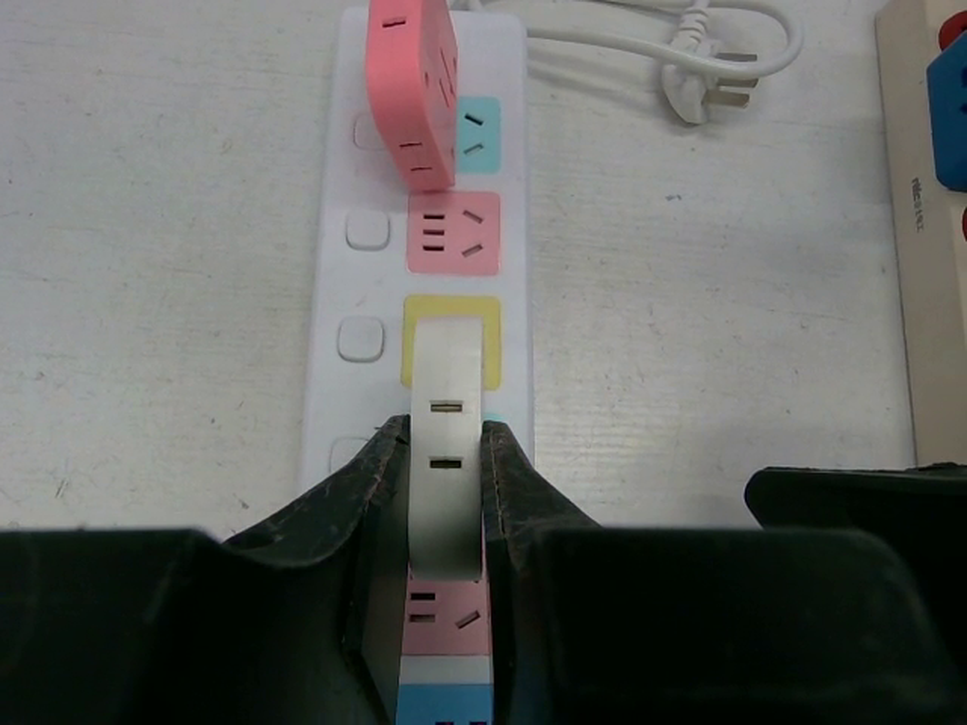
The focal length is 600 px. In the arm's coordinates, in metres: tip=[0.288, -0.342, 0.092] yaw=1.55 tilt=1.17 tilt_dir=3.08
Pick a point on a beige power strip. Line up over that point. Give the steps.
Beige power strip: pixel (928, 212)
Spot straight below the gripper: (450, 434)
Gap right in the picture: about 0.200 m
Gap up in the picture: about 0.106 m
Picture right, in the arm's axes = (cos(yaw), sin(yaw)) = (cos(1.55), sin(1.55)) = (0.021, 1.000)
Picture up, in the arm's axes = (-sin(yaw), cos(yaw)) = (-1.000, 0.021)
Move = gap right * picture right + gap up * picture up = 0.200 * (0.021, 1.000) + 0.106 * (-1.000, 0.021) = (-0.102, 0.202) m
Target = tip + move = (0.288, -0.342) + (-0.102, 0.202) = (0.186, -0.140) m
Distance to move = sqrt((-0.102)^2 + 0.202^2) = 0.226 m
Lined up to begin with (within 0.02 m)? 0.226 >= 0.02, so no
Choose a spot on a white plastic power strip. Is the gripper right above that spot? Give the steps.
White plastic power strip: pixel (364, 280)
Spot straight below the gripper: (450, 434)
Gap right in the picture: about -0.028 m
Gap up in the picture: about 0.062 m
Picture right, in the arm's axes = (cos(yaw), sin(yaw)) = (cos(1.55), sin(1.55)) = (0.021, 1.000)
Picture up, in the arm's axes = (-sin(yaw), cos(yaw)) = (-1.000, 0.021)
Move = gap right * picture right + gap up * picture up = -0.028 * (0.021, 1.000) + 0.062 * (-1.000, 0.021) = (-0.063, -0.027) m
Target = tip + move = (0.288, -0.342) + (-0.063, -0.027) = (0.225, -0.369) m
Distance to move = sqrt((-0.063)^2 + (-0.027)^2) = 0.069 m
Lined up (within 0.02 m)? 0.069 >= 0.02, so no
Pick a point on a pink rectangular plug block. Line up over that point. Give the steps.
Pink rectangular plug block: pixel (411, 41)
Spot straight below the gripper: (450, 434)
Gap right in the picture: about -0.014 m
Gap up in the picture: about 0.110 m
Picture right, in the arm's axes = (cos(yaw), sin(yaw)) = (cos(1.55), sin(1.55)) = (0.021, 1.000)
Picture up, in the arm's axes = (-sin(yaw), cos(yaw)) = (-1.000, 0.021)
Move = gap right * picture right + gap up * picture up = -0.014 * (0.021, 1.000) + 0.110 * (-1.000, 0.021) = (-0.110, -0.012) m
Target = tip + move = (0.288, -0.342) + (-0.110, -0.012) = (0.178, -0.354) m
Distance to move = sqrt((-0.110)^2 + (-0.012)^2) = 0.111 m
Lined up to begin with (within 0.02 m)? 0.111 >= 0.02, so no
